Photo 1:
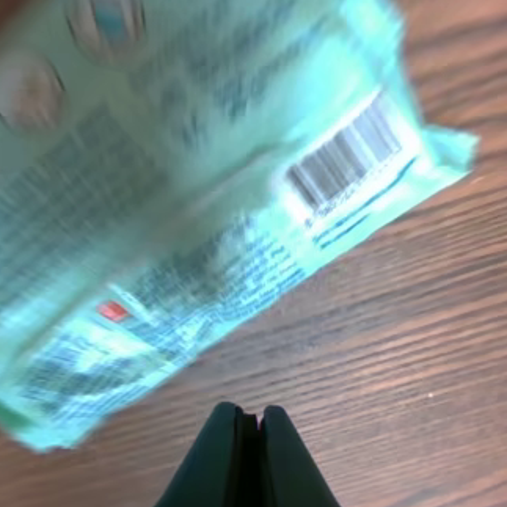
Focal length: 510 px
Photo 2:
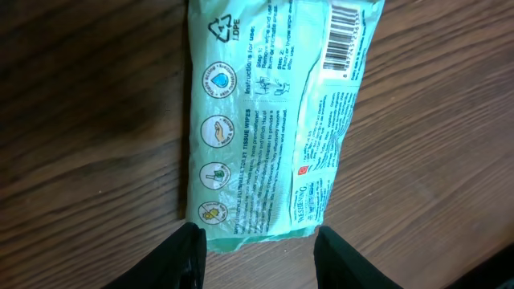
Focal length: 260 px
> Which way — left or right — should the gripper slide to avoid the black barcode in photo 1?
left
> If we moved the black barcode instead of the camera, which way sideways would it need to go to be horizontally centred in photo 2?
left
